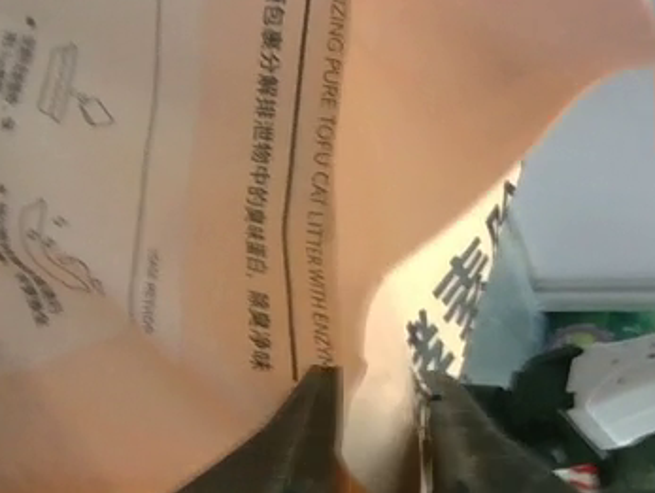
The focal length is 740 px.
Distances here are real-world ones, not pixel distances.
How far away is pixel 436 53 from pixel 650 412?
1.338ft

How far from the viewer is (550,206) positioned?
0.83 metres

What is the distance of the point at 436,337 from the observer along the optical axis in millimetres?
158

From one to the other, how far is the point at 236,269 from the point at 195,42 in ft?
0.18

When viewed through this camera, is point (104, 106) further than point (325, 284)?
Yes

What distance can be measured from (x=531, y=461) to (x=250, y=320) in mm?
88

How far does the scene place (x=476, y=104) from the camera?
0.14 m

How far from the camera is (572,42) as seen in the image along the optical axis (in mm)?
138

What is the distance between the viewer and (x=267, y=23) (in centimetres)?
16.9

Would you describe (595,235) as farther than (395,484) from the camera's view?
Yes

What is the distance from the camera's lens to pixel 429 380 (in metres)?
0.13

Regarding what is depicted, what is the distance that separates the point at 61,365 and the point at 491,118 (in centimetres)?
12.2

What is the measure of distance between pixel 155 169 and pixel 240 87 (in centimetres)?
2.9

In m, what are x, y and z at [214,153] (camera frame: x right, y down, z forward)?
(-0.025, -0.021, 0.173)

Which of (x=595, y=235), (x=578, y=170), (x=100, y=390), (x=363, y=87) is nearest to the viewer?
(x=363, y=87)

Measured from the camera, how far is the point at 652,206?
78.6cm

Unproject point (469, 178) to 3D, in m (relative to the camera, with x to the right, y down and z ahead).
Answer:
(0.027, -0.013, 0.142)

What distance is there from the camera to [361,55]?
153mm

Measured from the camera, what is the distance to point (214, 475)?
88 millimetres

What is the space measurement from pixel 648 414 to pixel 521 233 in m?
0.42

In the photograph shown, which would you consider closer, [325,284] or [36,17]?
[325,284]

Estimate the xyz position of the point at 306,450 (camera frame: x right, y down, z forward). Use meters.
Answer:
(-0.003, 0.027, 0.096)

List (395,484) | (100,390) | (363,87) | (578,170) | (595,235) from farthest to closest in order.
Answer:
1. (595,235)
2. (578,170)
3. (100,390)
4. (363,87)
5. (395,484)
